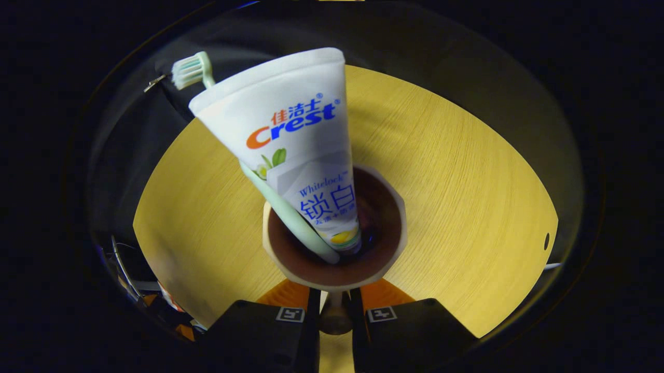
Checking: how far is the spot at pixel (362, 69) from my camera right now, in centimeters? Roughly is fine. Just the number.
43
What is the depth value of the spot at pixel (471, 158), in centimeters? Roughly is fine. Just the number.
29
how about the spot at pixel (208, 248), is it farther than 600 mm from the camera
No
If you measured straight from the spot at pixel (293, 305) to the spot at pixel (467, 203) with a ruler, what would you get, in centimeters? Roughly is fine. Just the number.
35
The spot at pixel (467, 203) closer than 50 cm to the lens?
Yes
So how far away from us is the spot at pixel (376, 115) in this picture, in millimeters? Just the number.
350
